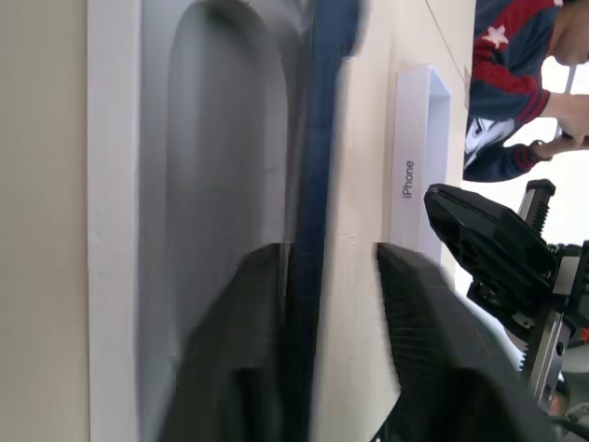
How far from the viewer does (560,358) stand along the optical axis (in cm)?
16.0

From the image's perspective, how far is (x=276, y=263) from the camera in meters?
0.080

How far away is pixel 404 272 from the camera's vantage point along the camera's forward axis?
0.079m

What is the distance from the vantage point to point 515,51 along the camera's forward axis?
0.874m

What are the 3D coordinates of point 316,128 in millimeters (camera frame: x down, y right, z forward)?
(-22, 5, 88)

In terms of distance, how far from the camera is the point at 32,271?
0.272 ft

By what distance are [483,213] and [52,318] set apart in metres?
0.157

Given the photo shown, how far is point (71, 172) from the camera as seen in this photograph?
0.087m

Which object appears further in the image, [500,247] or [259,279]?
[500,247]

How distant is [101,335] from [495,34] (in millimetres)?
1020

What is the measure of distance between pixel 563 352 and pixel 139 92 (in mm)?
196

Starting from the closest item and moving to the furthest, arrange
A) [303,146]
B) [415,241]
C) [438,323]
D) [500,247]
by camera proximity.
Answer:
[438,323] → [303,146] → [500,247] → [415,241]

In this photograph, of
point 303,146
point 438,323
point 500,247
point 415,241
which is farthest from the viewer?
point 415,241

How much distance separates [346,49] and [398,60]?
234 millimetres

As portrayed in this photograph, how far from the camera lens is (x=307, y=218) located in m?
0.086

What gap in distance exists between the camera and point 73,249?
8.9 centimetres

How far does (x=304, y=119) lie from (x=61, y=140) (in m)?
0.057

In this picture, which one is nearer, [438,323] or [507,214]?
[438,323]

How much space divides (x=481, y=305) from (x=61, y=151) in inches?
7.41

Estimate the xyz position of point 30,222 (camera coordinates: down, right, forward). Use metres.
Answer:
(0.000, -0.060, 0.082)

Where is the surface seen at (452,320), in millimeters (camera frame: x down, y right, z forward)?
(17, 28, 63)

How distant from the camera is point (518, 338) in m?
0.174

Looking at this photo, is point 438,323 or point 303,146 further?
point 303,146
